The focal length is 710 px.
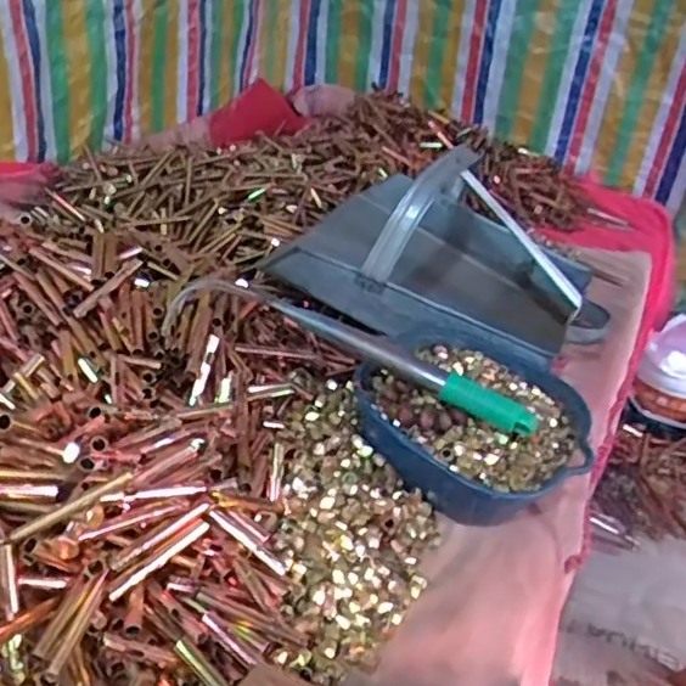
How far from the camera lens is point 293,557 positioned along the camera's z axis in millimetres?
562

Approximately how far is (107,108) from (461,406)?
1004 millimetres

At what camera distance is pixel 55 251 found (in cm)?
74.4

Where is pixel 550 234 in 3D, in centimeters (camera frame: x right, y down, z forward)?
(42.1, -22.1, 144.0)

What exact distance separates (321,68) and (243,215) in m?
0.884

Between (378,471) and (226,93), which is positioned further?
(226,93)

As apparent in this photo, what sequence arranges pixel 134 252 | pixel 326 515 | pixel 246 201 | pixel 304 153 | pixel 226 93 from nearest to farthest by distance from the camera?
1. pixel 326 515
2. pixel 134 252
3. pixel 246 201
4. pixel 304 153
5. pixel 226 93

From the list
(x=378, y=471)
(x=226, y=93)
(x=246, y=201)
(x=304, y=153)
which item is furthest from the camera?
(x=226, y=93)

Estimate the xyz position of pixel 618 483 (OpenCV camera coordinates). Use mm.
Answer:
(576, 294, 1483)

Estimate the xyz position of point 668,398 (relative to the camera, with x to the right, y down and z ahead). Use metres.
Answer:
(0.737, 0.125, 1.608)

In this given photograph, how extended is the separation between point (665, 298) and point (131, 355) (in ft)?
4.756

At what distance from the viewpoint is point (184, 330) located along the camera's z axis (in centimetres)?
70.0

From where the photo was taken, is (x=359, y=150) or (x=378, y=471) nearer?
(x=378, y=471)

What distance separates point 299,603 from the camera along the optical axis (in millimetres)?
531

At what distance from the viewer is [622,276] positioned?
1.323 metres

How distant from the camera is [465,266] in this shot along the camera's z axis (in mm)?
1092

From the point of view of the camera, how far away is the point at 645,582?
1.275 metres

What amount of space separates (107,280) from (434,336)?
379 mm

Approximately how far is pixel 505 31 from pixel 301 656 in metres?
1.504

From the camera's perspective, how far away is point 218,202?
3.388 ft

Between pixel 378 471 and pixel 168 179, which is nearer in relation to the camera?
pixel 378 471

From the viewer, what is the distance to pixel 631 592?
1.248 meters

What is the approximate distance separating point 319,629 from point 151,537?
142 millimetres
